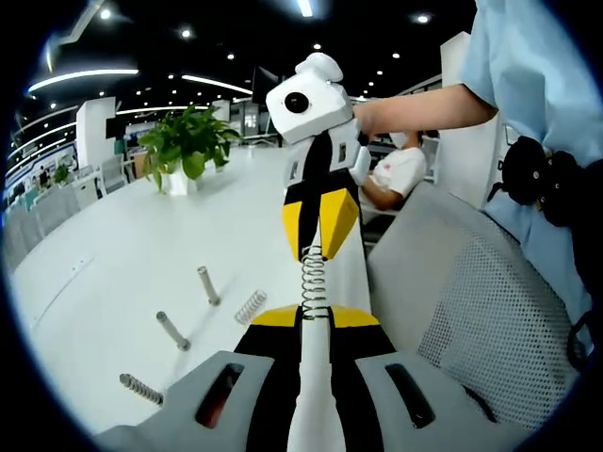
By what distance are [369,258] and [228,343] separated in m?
0.250

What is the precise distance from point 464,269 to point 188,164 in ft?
2.188

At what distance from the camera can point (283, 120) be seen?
0.584 feet

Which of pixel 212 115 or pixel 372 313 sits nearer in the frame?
pixel 372 313

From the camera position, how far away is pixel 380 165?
3.323 feet

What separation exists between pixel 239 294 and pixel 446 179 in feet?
7.409

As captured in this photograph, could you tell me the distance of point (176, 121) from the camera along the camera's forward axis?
0.463m

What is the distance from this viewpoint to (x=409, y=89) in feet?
12.098

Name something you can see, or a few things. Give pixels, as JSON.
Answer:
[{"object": "spring", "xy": [311, 276]}, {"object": "light blue shirt", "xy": [528, 104]}, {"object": "grey mesh chair", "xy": [490, 320]}]

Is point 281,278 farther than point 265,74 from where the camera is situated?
No

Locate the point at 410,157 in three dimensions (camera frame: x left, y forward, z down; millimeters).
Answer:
(-509, 883, -316)

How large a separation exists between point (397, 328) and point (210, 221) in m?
0.427

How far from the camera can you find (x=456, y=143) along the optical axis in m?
1.533

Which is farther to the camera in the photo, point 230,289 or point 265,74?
point 265,74

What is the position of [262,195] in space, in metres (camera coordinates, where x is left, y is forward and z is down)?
(0.143, 0.591, -0.076)

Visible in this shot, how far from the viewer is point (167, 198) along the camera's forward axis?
0.561 metres

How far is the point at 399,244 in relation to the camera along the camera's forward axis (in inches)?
10.22

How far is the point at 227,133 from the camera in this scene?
0.570 meters
